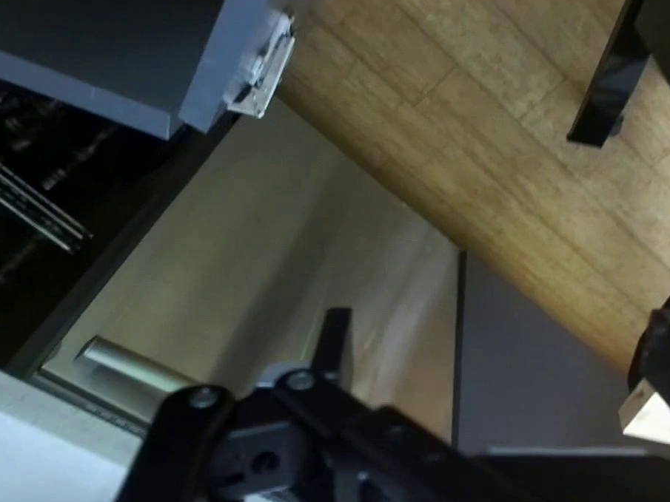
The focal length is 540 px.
Query: How far is pixel (551, 447) located from pixel (403, 291), in cm?
Result: 45.6
Query: Along the viewing direction, how far away is pixel (396, 76), in cm?
Result: 117.7
Query: How far away from the viewer does pixel (450, 52) sit, in cm?
Result: 111.6
Query: How far do you reckon pixel (396, 76) is from pixel (370, 316), in cm?
Result: 54.0
Query: What's the distance between pixel (375, 268) and pixel (528, 252), in cm?
Result: 52.2
Query: what is distance of pixel (528, 252) to the camera
(in cm)
Result: 138.1
Query: the depth at pixel (551, 447), in cm?
Result: 109.5
